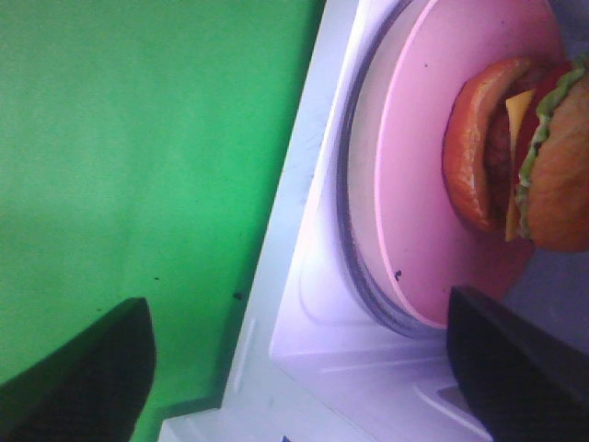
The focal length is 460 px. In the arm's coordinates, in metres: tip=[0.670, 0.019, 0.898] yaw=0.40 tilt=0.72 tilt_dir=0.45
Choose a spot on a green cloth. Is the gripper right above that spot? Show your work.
Green cloth: pixel (148, 110)
Spot straight below the gripper: (97, 196)
Gap right in the image: about 0.031 m
Gap up in the image: about 0.037 m
Image right, in the arm's axes = (cos(yaw), sin(yaw)) = (cos(0.40), sin(0.40)) = (0.921, 0.389)
Image up, in the arm's axes = (-sin(yaw), cos(yaw)) = (-0.389, 0.921)
Move = gap right * image right + gap up * image up = 0.031 * (0.921, 0.389) + 0.037 * (-0.389, 0.921) = (0.014, 0.046) m
Target = tip + move = (0.670, 0.019) + (0.014, 0.046) = (0.684, 0.065) m
Length of the move = sqrt(0.014^2 + 0.046^2) = 0.048 m
Lined up (within 0.02 m)? 0.048 >= 0.02, so no
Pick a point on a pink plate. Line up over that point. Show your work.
Pink plate: pixel (408, 229)
Spot straight below the gripper: (97, 196)
Gap right in the image: about 0.153 m
Gap up in the image: about -0.034 m
Image right, in the arm's axes = (cos(yaw), sin(yaw)) = (cos(0.40), sin(0.40)) = (0.921, 0.389)
Image up, in the arm's axes = (-sin(yaw), cos(yaw)) = (-0.389, 0.921)
Move = gap right * image right + gap up * image up = 0.153 * (0.921, 0.389) + (-0.034) * (-0.389, 0.921) = (0.154, 0.028) m
Target = tip + move = (0.670, 0.019) + (0.154, 0.028) = (0.824, 0.047) m
Length of the move = sqrt(0.154^2 + 0.028^2) = 0.157 m
Lined up already (within 0.02 m)? 0.157 >= 0.02, so no
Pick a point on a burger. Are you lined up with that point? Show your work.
Burger: pixel (516, 156)
Spot straight below the gripper: (97, 196)
Gap right in the image: about 0.179 m
Gap up in the image: about 0.015 m
Image right, in the arm's axes = (cos(yaw), sin(yaw)) = (cos(0.40), sin(0.40)) = (0.921, 0.389)
Image up, in the arm's axes = (-sin(yaw), cos(yaw)) = (-0.389, 0.921)
Move = gap right * image right + gap up * image up = 0.179 * (0.921, 0.389) + 0.015 * (-0.389, 0.921) = (0.159, 0.083) m
Target = tip + move = (0.670, 0.019) + (0.159, 0.083) = (0.829, 0.102) m
Length of the move = sqrt(0.159^2 + 0.083^2) = 0.179 m
Lined up (within 0.02 m)? 0.179 >= 0.02, so no
